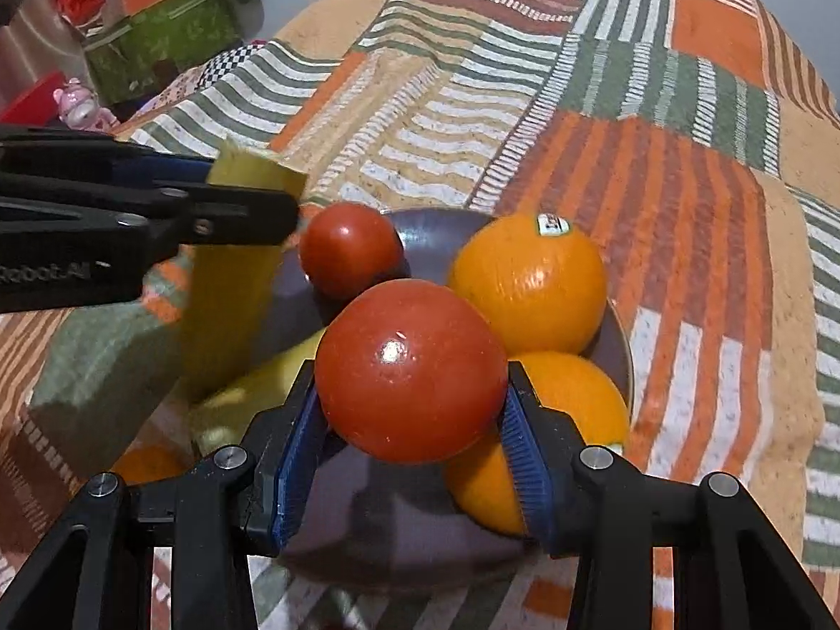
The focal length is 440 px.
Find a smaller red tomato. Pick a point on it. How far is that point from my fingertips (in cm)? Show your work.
Where the fingertips would meet: pixel (412, 389), depth ≈ 12.9 cm
Smaller red tomato: pixel (350, 251), depth ≈ 19.9 cm
Ahead = object depth - fingertip depth = 19.9 - 12.9 = 7.0 cm
Right of the fingertips ≈ -2.7 cm
Down from the fingertips ≈ -4.4 cm
Total distance = √(ahead² + right² + down²) = √(7.0² + (-2.7)² + (-4.4)²) = 8.7 cm
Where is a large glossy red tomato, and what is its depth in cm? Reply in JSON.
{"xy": [411, 369], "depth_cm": 9.1}
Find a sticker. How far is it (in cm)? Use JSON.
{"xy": [553, 225], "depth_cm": 16.4}
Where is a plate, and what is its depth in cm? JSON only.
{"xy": [626, 359], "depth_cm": 16.3}
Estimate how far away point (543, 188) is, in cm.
25.7
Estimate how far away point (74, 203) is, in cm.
8.2
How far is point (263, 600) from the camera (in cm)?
12.5
